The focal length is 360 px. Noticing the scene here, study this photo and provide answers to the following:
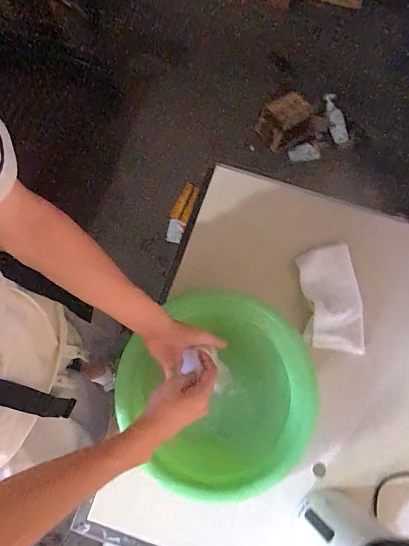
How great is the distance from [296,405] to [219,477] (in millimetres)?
172

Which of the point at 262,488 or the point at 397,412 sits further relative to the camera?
the point at 397,412

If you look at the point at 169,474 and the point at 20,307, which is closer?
the point at 20,307

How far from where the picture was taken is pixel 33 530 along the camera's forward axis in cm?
33.6

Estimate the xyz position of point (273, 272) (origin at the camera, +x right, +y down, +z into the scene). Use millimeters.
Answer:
(143, -1, 744)

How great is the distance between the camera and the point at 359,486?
626 millimetres

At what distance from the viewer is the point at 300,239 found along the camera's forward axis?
28.87 inches

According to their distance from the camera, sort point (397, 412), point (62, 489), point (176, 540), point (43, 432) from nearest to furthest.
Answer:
1. point (62, 489)
2. point (43, 432)
3. point (176, 540)
4. point (397, 412)

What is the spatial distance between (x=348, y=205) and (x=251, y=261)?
228 millimetres

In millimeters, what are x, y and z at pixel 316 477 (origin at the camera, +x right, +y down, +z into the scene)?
(200, 366, 638)

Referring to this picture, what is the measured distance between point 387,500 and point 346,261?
426 millimetres

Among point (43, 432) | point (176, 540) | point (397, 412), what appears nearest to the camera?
point (43, 432)

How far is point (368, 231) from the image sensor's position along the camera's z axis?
0.722m

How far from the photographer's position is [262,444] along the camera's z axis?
1.944 feet

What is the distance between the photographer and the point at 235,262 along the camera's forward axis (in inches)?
30.09

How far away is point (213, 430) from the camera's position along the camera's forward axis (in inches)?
24.00

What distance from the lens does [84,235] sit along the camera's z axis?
43.4 centimetres

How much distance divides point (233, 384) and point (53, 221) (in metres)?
0.419

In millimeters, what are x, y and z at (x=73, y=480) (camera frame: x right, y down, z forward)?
(-138, 218, 376)

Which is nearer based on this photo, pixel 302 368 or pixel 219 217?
pixel 302 368

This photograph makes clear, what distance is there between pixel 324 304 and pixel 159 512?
484 mm

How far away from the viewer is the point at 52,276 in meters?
0.443

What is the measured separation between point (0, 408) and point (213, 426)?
1.090 ft
